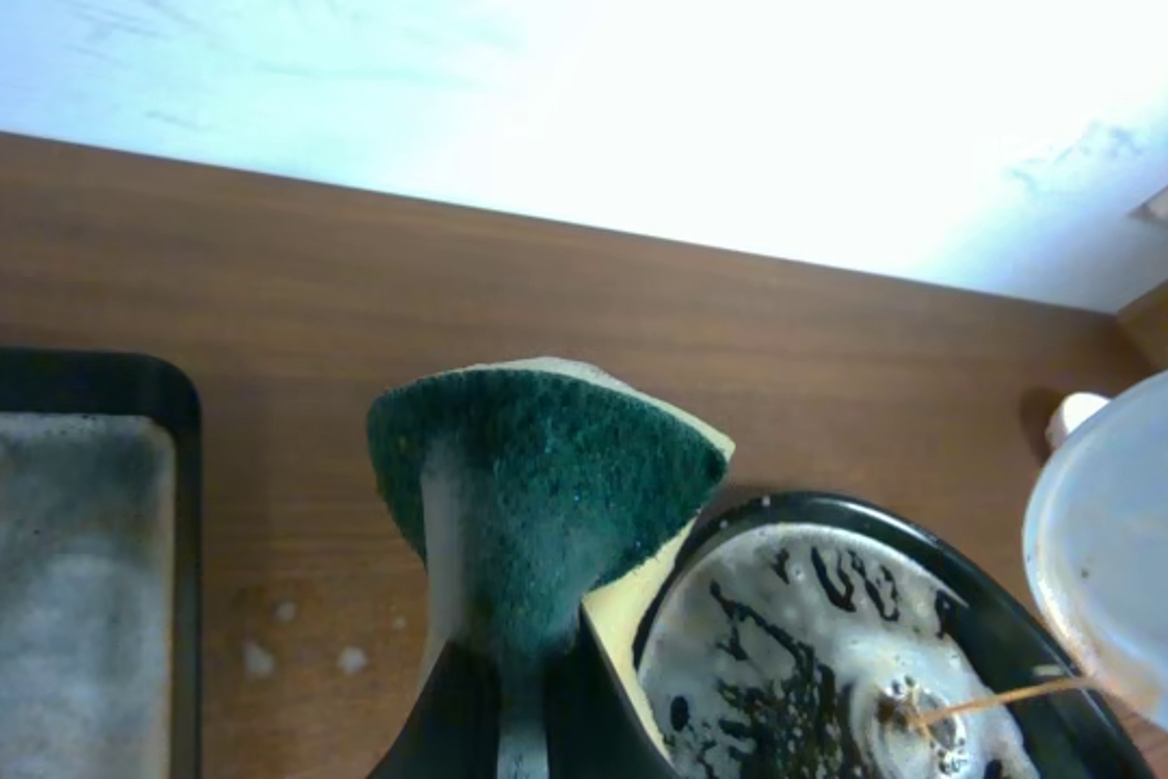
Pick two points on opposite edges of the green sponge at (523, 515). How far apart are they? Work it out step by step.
Real size ≈ 3.8 cm
Edges: (380, 400), (606, 582)
Size in pixels = √((606 − 380)² + (582 − 400)²) = 290 px
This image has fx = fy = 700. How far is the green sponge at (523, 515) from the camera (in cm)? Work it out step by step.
Distance from the camera = focal length × real size ÷ size in pixels = 700 × 3.8 ÷ 290 = 9.2 cm
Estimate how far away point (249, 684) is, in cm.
26.2
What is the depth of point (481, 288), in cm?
43.9
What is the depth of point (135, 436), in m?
0.29
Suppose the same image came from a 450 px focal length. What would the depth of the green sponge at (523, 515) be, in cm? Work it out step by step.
Distance from the camera = focal length × real size ÷ size in pixels = 450 × 3.8 ÷ 290 = 5.9 cm
